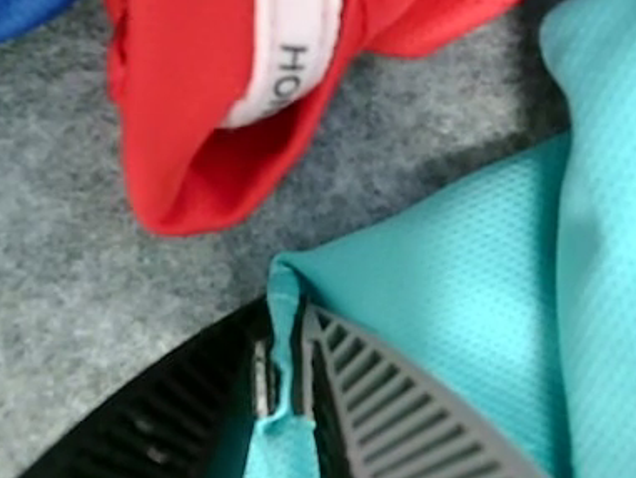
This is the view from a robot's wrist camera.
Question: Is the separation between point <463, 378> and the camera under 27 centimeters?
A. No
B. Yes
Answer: B.

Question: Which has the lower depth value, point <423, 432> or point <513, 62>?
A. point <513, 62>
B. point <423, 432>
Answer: B.

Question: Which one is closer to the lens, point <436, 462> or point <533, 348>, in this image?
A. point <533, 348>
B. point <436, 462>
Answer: B.

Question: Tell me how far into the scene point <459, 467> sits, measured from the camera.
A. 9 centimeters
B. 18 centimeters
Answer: A.

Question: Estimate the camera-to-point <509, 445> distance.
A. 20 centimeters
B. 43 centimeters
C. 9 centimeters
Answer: C.

